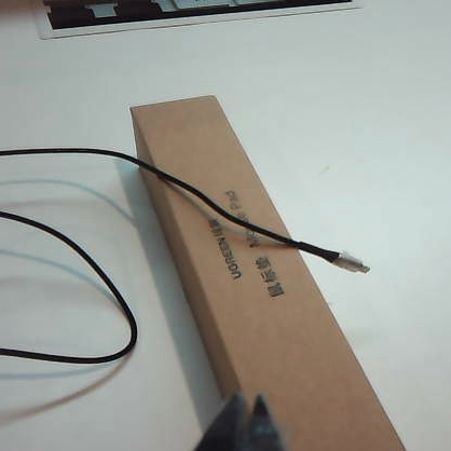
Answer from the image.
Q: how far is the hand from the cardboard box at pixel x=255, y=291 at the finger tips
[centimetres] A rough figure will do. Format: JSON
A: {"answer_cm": 19}
